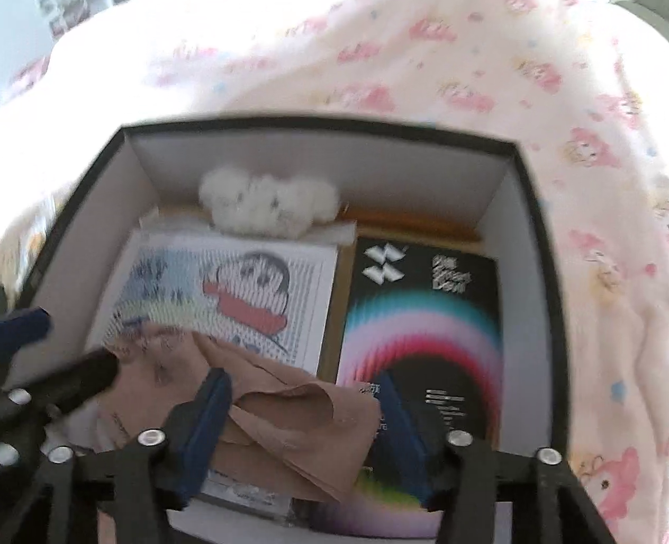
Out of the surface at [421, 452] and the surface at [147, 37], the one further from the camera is the surface at [147, 37].
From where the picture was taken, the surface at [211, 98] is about 36.1 centimeters away.
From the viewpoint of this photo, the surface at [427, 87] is 40.7 centimeters away.
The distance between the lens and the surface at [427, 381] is 19.1 centimeters.
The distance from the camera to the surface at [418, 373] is 19.3 centimeters.
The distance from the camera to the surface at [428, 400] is 18.6 centimeters.
